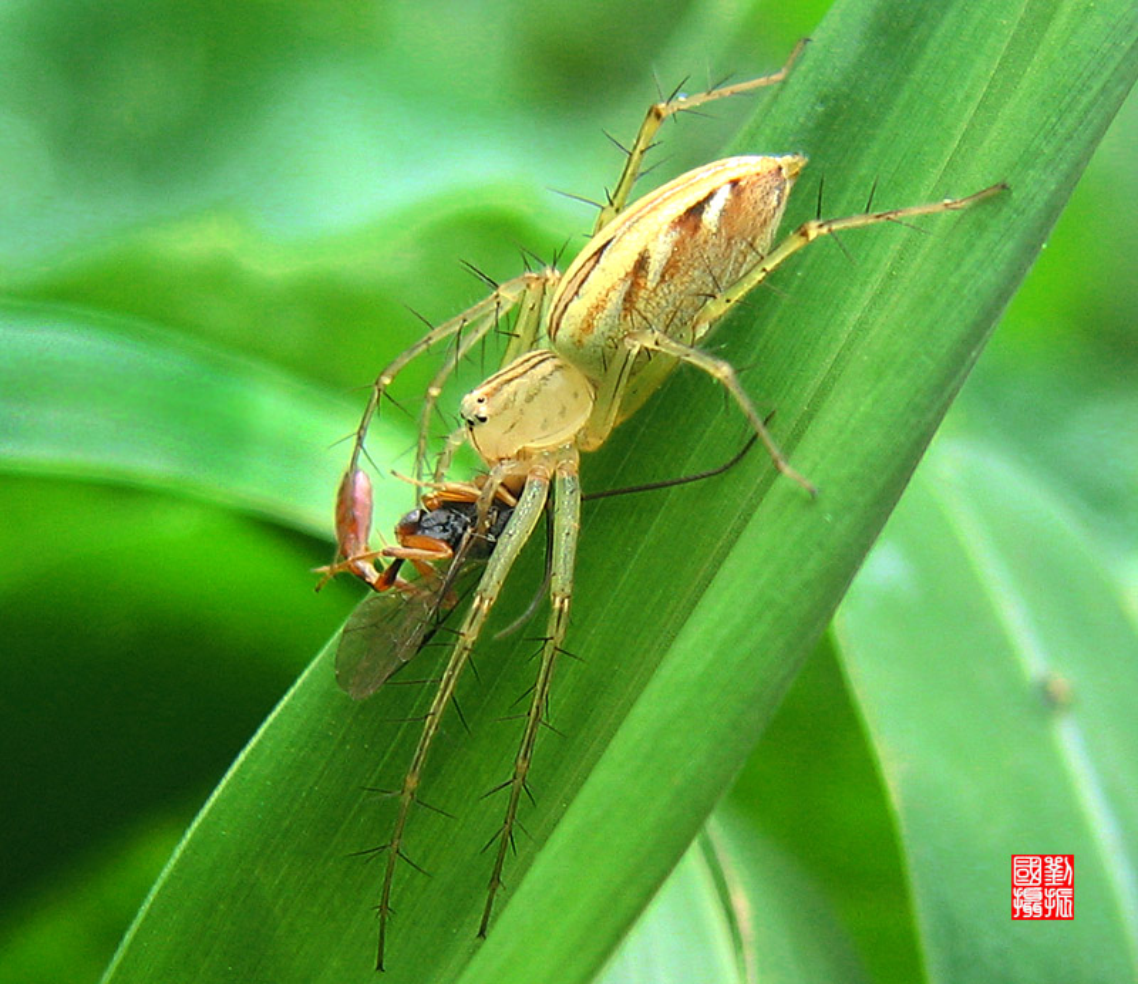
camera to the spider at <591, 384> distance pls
Roughly 3.7cm.
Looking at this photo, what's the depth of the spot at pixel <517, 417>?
3.7cm, roughly.
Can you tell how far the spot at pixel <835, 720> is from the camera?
Around 4.1cm.
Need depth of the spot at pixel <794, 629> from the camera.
Close to 2.4cm.
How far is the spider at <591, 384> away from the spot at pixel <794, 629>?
Around 1.4cm, point to point.
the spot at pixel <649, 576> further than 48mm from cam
No
